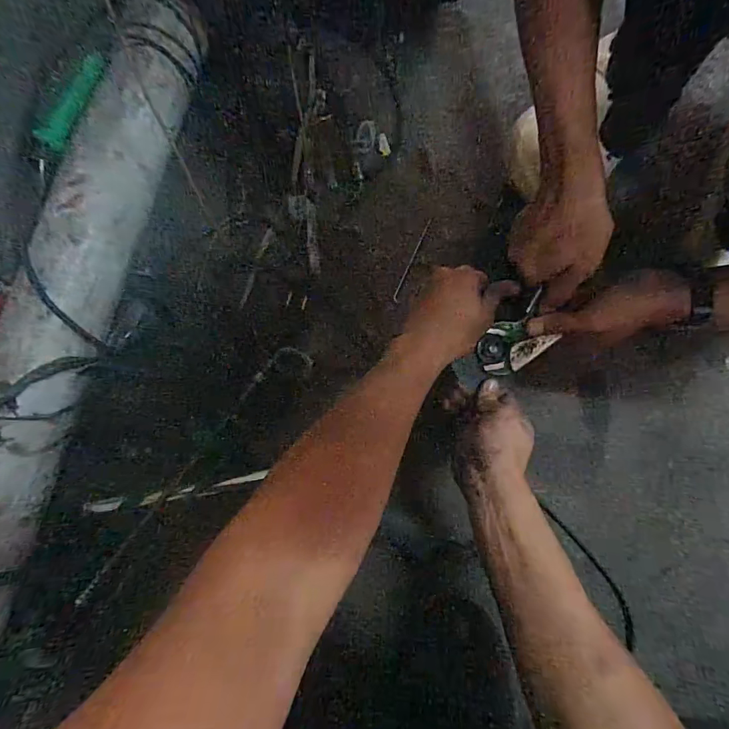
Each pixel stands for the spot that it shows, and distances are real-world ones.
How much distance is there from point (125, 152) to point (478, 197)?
15.19 inches

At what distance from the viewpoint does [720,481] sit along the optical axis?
20.27 inches

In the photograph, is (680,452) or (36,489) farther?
(680,452)

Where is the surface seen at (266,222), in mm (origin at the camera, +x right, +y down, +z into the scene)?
(-118, -170, 500)

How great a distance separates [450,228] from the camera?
507mm

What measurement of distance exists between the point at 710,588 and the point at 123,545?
0.660 metres

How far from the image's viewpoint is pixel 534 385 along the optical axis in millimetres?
537

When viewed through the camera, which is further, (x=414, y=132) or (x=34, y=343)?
(x=414, y=132)

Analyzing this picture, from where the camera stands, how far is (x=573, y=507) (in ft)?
1.653

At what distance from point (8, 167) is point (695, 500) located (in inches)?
32.35

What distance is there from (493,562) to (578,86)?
0.400 meters

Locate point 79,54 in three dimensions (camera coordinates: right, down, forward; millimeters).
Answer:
(-266, -289, 388)

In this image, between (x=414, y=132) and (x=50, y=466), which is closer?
(x=50, y=466)

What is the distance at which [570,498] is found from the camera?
505 mm

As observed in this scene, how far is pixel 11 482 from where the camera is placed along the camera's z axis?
0.377m

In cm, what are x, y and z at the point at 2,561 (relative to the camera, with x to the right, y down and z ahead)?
(-33.4, 18.2, 38.3)

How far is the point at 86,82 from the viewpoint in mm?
396

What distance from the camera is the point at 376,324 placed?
0.498 metres

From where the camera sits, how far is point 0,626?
0.387m

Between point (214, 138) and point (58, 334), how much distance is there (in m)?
0.270

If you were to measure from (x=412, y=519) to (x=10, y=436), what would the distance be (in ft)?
1.201
